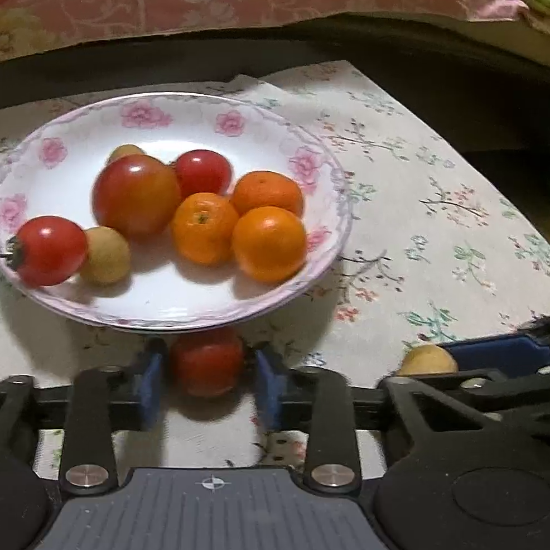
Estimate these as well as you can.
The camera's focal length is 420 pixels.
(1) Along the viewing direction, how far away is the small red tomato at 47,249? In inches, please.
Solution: 5.6 inches
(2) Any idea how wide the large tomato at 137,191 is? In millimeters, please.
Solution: 38 millimeters
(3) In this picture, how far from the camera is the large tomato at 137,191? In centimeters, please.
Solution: 17.7 centimeters
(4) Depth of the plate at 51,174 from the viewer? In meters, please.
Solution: 0.220 meters
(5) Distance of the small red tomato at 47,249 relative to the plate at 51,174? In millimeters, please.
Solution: 94 millimeters
